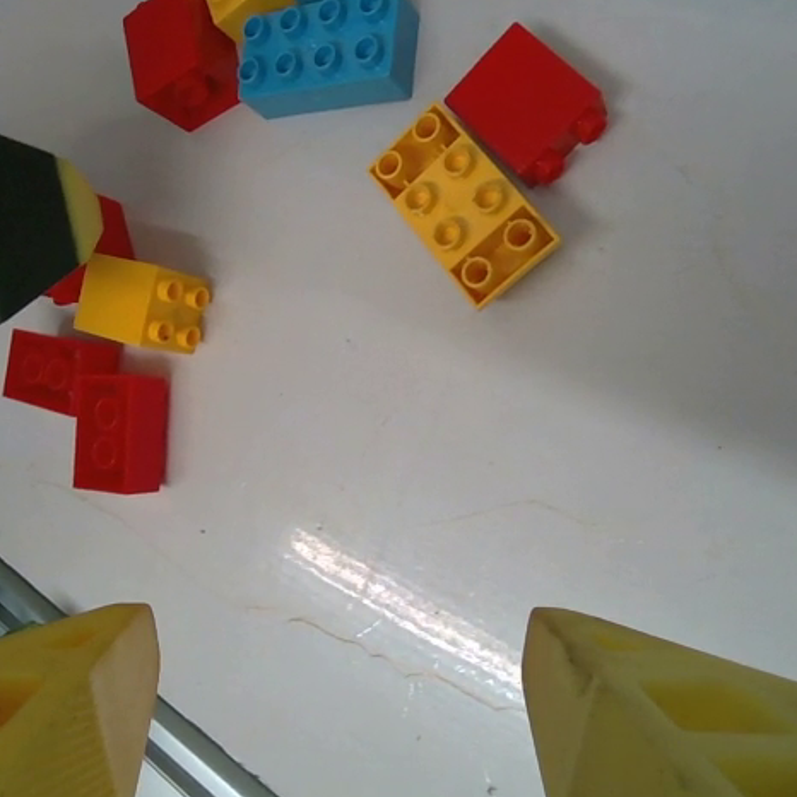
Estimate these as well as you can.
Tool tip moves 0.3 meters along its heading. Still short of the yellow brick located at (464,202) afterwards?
no
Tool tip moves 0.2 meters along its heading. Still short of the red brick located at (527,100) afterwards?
no
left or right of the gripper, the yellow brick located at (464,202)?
right
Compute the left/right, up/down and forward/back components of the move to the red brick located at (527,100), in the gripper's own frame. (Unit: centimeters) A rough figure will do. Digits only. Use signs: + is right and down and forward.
+6, -6, +15
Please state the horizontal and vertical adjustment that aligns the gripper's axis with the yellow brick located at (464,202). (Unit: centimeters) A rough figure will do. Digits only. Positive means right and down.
+4, -3
